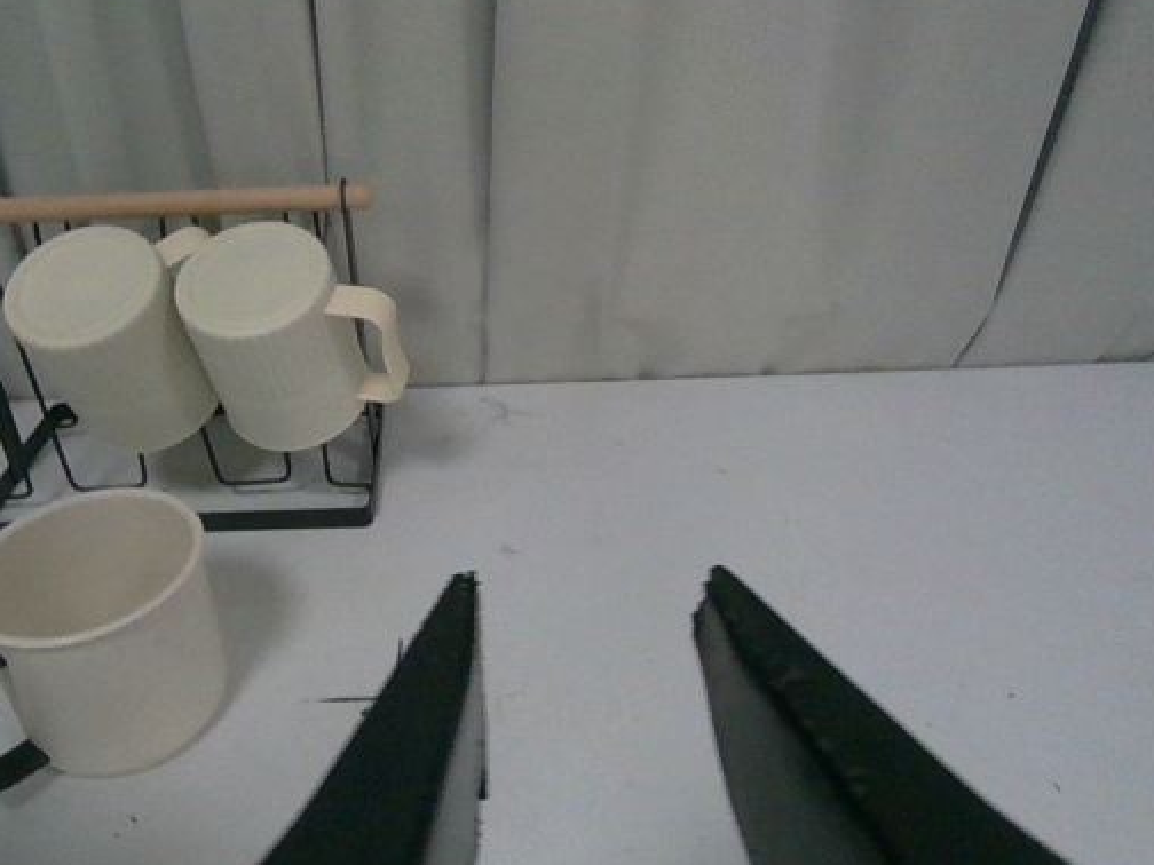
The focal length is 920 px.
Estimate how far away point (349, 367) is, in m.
0.459
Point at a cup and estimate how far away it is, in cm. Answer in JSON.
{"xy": [85, 600], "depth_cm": 41.5}
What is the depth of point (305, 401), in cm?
45.1
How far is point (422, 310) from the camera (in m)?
0.595
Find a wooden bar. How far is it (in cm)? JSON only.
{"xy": [269, 200], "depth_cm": 48.2}
